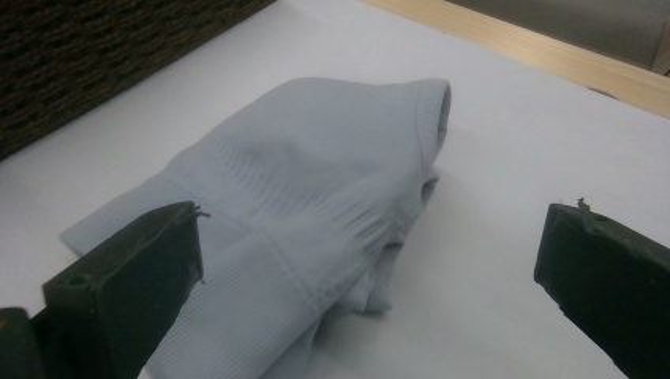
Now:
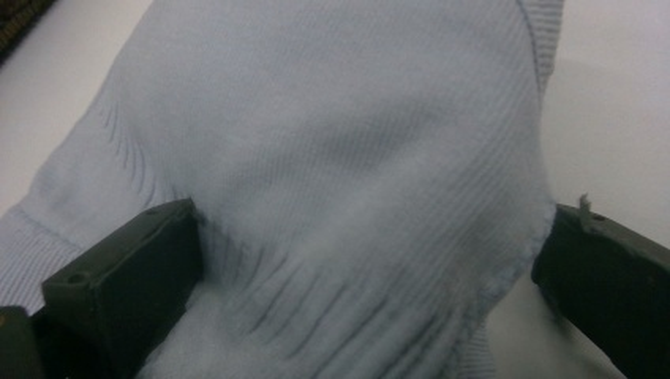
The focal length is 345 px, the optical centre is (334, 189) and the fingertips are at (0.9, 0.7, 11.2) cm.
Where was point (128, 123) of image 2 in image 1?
[230, 147]
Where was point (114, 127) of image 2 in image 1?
[221, 146]
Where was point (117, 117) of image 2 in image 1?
[223, 143]
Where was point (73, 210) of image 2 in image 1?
[194, 181]
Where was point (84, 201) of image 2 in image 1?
[201, 177]
